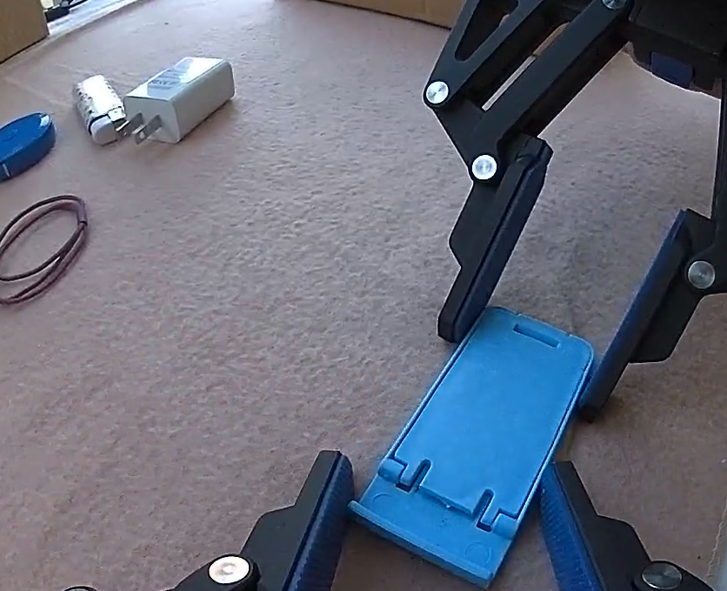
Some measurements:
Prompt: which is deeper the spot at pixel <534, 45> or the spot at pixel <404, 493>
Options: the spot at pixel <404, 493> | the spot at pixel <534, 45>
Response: the spot at pixel <534, 45>

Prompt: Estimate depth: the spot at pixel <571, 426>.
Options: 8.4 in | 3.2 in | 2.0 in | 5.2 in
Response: 5.2 in

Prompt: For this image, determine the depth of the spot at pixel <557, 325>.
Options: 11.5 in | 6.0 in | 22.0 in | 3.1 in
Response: 6.0 in

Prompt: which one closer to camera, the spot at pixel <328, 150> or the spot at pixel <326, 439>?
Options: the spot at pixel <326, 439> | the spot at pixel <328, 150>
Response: the spot at pixel <326, 439>

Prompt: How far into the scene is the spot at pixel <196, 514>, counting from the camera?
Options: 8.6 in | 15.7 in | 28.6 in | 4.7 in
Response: 4.7 in

